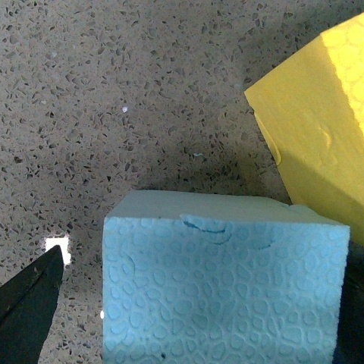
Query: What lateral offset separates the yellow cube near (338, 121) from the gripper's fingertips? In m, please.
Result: right by 0.036 meters
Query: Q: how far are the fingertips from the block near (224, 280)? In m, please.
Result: 0.030 meters
